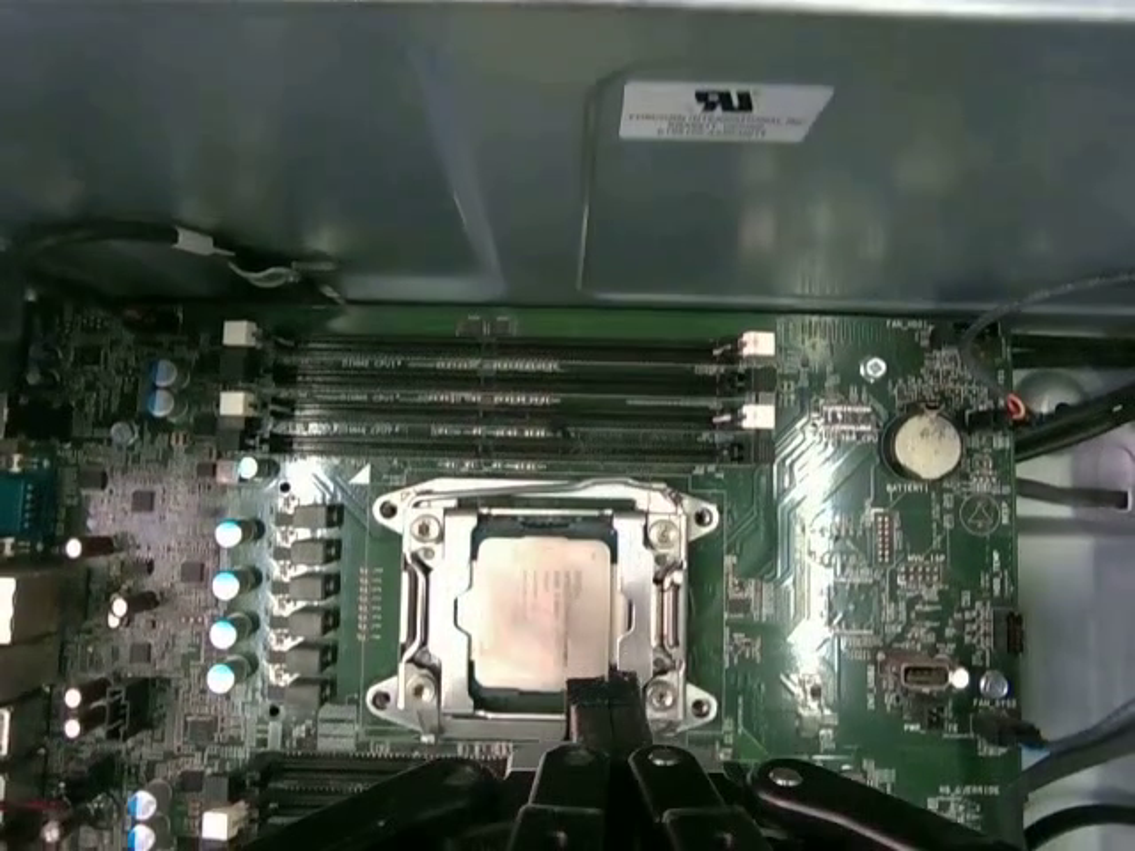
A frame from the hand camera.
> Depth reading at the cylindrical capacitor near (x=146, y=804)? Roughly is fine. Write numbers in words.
one hundred ninety-six millimetres
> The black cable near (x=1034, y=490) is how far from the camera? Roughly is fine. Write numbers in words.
two hundred twenty-four millimetres
